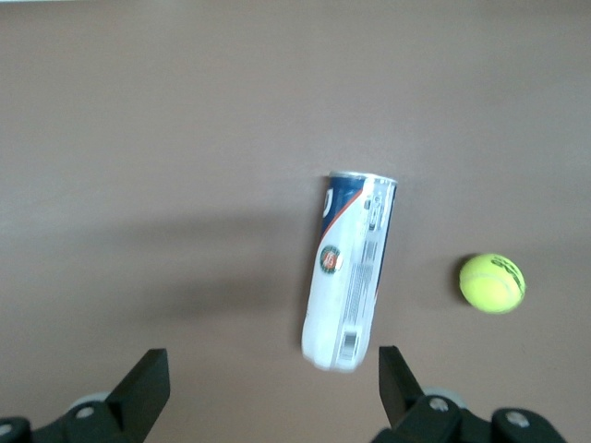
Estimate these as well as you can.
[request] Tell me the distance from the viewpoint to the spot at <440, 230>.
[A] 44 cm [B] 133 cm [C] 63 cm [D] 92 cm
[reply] [A]
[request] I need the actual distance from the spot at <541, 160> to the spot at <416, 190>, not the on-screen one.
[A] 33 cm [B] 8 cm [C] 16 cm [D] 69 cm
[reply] [C]
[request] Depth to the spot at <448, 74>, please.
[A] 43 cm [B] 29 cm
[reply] [A]
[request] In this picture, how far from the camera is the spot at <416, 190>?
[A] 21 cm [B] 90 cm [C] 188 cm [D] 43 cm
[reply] [D]
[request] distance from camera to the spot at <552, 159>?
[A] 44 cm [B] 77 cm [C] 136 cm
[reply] [A]
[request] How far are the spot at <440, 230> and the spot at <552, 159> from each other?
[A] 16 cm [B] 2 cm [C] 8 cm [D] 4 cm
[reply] [A]
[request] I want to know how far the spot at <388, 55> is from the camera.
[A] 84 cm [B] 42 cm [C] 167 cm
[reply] [B]
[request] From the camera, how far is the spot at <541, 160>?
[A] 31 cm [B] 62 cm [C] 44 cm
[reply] [C]
